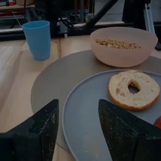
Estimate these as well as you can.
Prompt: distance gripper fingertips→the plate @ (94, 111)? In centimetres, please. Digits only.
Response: 15.8

